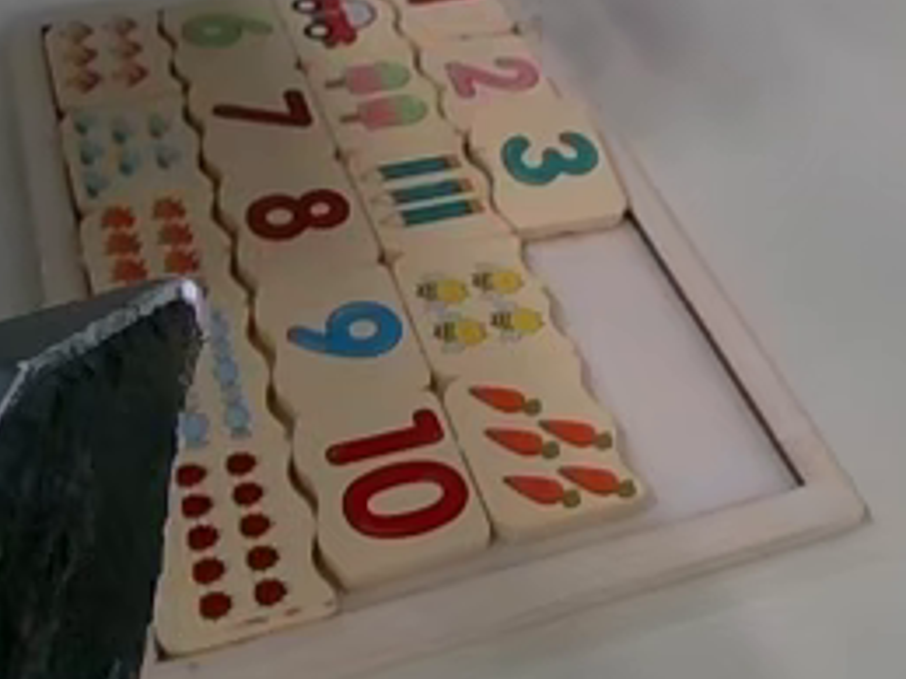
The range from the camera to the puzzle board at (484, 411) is 0.249m.
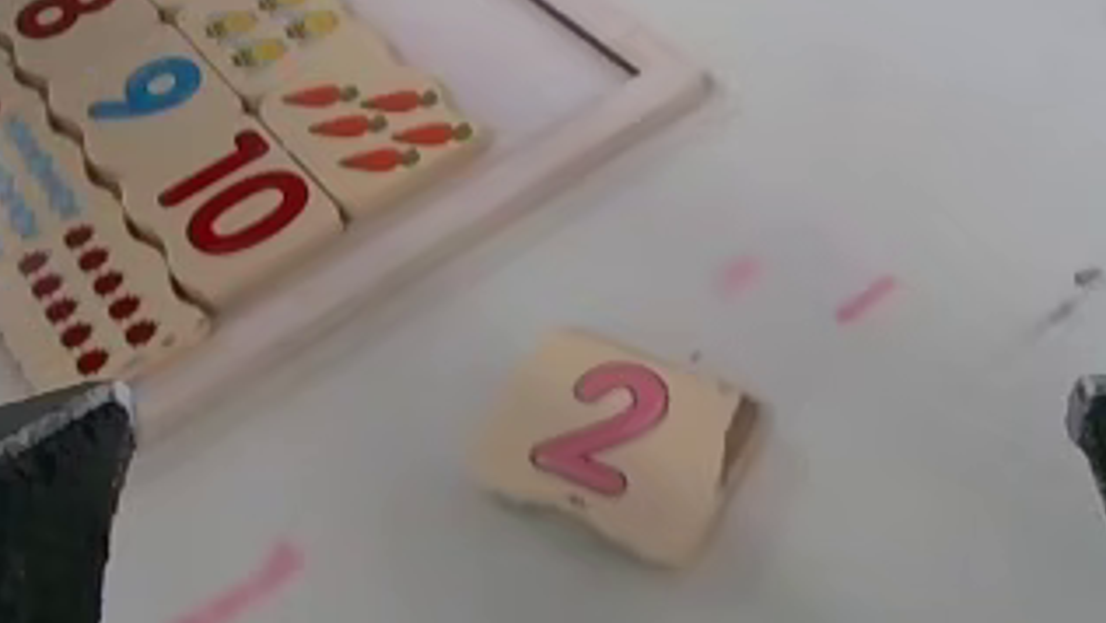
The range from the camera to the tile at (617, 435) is 0.190m.
